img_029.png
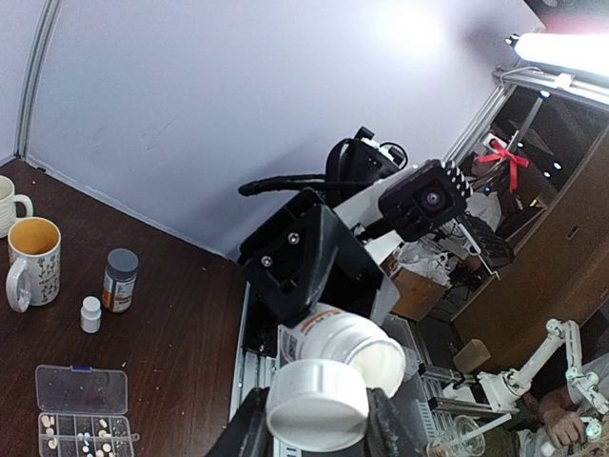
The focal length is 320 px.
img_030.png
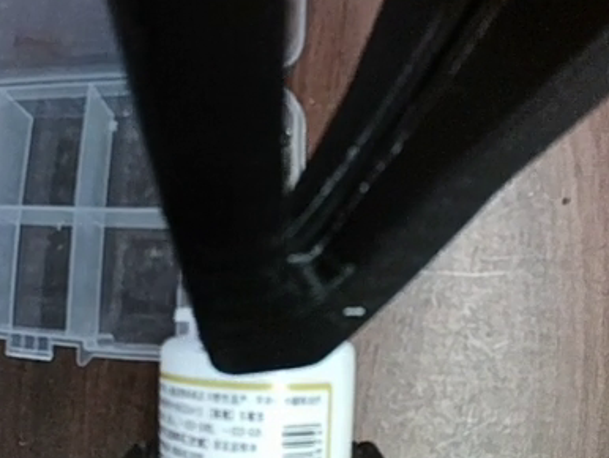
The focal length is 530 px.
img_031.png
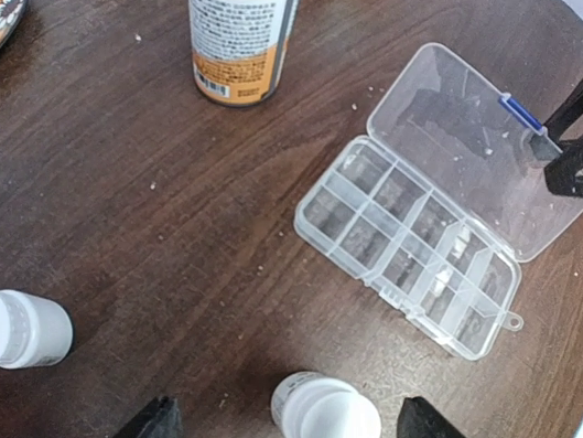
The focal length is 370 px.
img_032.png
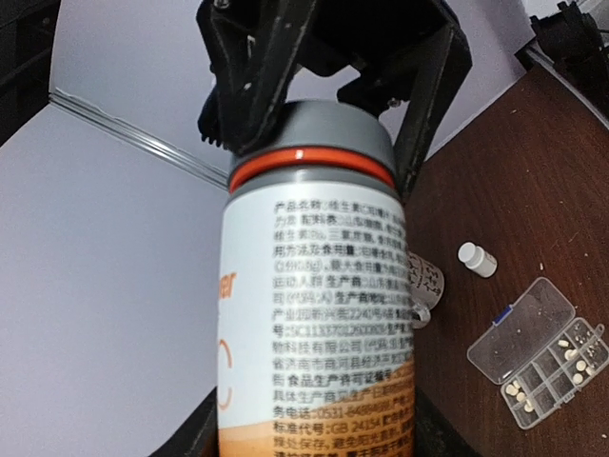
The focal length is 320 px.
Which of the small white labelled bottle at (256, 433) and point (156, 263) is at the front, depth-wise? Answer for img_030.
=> the small white labelled bottle at (256, 433)
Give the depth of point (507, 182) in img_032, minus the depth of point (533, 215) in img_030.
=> 309 millimeters
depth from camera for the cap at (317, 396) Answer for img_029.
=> 72 millimeters
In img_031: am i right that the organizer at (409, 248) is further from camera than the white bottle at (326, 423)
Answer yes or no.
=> yes
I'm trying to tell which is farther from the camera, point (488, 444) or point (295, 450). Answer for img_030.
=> point (488, 444)
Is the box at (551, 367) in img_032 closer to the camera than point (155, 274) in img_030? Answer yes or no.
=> no
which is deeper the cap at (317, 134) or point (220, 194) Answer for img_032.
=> point (220, 194)
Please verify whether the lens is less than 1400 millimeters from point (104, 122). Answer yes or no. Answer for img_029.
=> yes
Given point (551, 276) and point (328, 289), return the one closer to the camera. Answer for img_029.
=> point (328, 289)
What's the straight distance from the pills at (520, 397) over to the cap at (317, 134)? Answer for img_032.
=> 381 millimeters
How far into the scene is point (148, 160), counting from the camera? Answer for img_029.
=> 682 millimeters
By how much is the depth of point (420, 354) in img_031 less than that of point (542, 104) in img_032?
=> 235 millimeters
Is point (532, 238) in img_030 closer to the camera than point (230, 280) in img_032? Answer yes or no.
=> no
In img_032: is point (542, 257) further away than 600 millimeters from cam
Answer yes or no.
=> no
